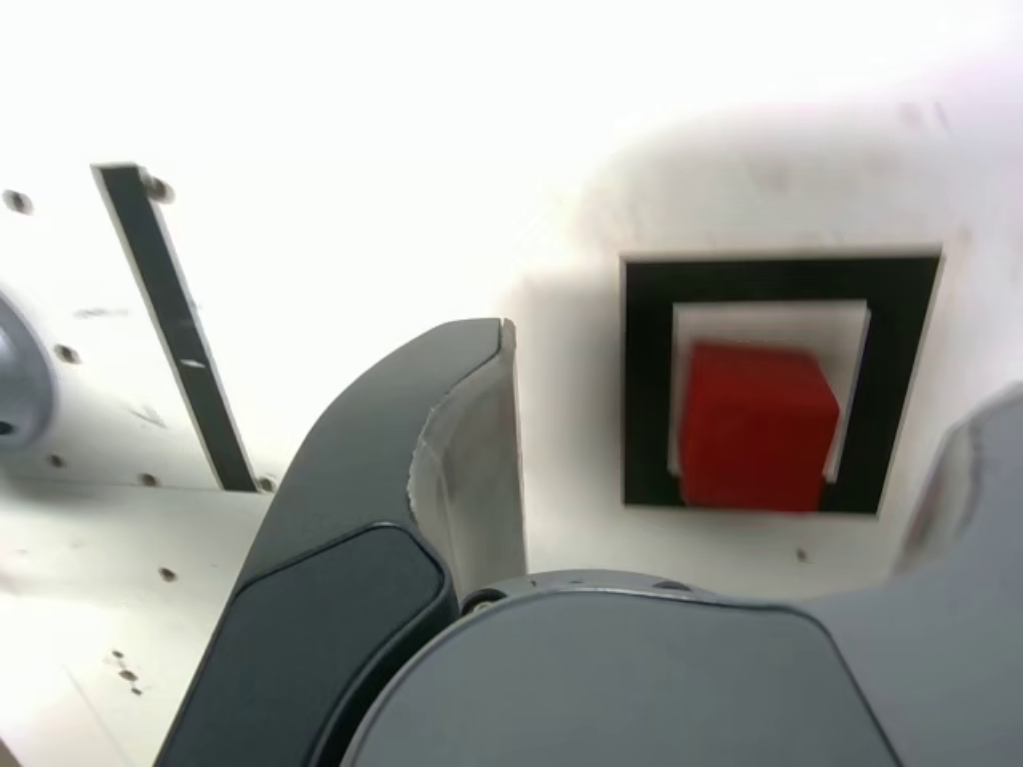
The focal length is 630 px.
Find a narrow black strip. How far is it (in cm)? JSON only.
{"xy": [147, 248], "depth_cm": 24.0}
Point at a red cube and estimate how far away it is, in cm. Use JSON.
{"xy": [761, 408], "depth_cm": 18.5}
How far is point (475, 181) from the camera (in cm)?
20.5
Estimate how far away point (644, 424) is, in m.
0.239
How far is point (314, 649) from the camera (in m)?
0.063
